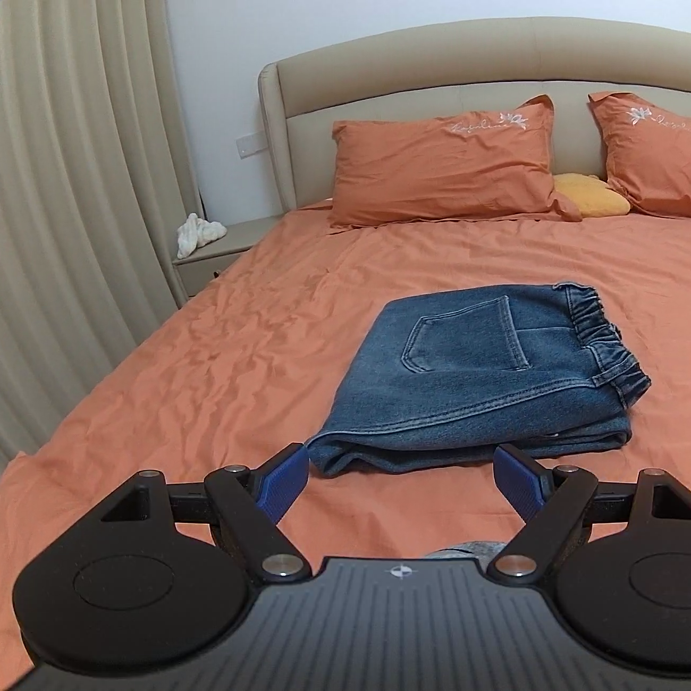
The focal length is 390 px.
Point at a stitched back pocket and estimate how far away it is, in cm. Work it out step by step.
Pixel: (477, 337)
Edge pixels: (402, 361), (516, 331)
Apparent size = sqrt((516 - 402)^2 + (361 - 331)^2) = 118 px
Actual size: about 13.1 cm
Depth = focal length * actual size / apparent size = 390 * 13.1 / 118 = 43.3 cm
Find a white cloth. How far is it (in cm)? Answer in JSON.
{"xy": [196, 231], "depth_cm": 139.1}
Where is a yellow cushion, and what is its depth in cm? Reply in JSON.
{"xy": [589, 193], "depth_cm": 90.5}
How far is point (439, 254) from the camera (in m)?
0.80
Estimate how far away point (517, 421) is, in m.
0.34
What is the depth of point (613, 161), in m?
0.92
